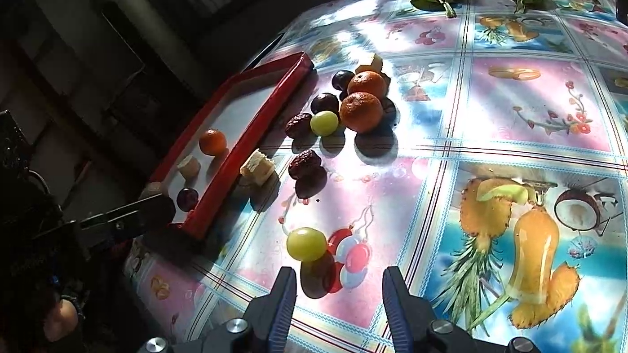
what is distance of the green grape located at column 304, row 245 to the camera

From where the picture was taken, the green grape located at column 304, row 245 is about 6.8in away.

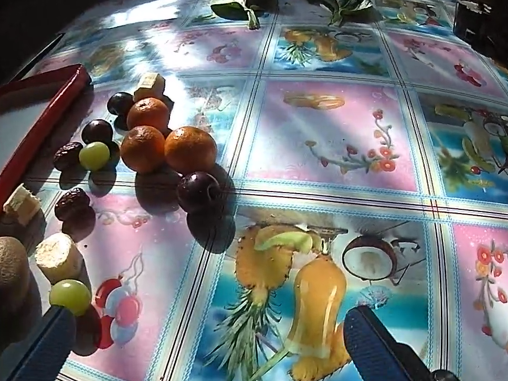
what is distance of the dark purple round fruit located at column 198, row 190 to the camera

From where the picture was taken, the dark purple round fruit located at column 198, row 190 is about 7.8in away.

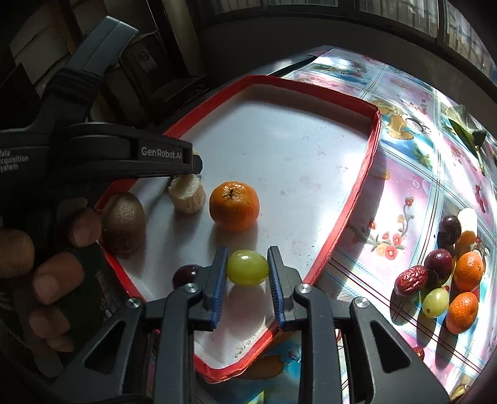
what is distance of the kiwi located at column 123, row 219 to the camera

From where the picture was taken, the kiwi located at column 123, row 219 is about 5.2in away.

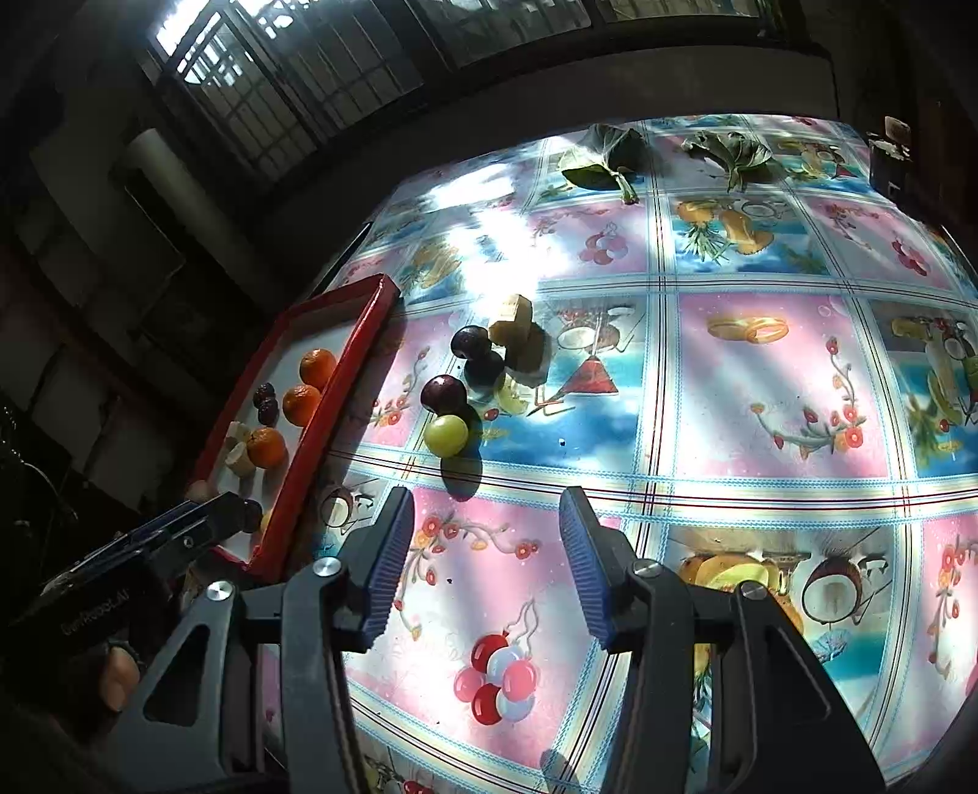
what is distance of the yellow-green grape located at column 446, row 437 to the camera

From where the picture was taken, the yellow-green grape located at column 446, row 437 is about 8.3in away.

